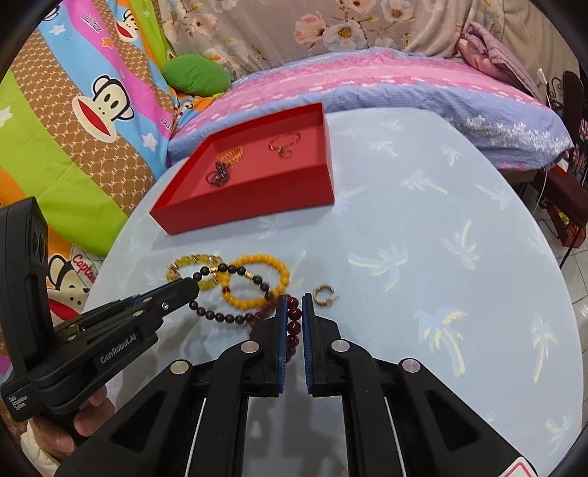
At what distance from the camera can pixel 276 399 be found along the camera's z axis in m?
0.134

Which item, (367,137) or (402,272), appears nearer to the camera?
(402,272)

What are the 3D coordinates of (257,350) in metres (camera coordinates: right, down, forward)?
(-0.014, 0.037, 0.075)

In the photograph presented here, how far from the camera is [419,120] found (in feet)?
1.027

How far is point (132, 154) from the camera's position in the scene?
419 millimetres

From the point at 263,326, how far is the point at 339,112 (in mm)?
458

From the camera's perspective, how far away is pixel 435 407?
48mm

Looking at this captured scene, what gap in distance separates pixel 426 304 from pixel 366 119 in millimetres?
349

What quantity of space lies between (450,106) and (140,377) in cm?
70.3

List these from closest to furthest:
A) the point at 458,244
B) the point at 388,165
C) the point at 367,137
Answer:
1. the point at 458,244
2. the point at 388,165
3. the point at 367,137

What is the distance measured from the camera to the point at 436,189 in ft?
0.681

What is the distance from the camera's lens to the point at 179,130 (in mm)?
622

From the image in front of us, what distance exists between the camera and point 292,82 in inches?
24.31

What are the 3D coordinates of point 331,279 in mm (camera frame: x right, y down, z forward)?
(30, 27, 183)

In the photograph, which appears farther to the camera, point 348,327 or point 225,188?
point 225,188

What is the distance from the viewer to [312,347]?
79 mm

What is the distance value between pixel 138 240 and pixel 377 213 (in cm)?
36.9
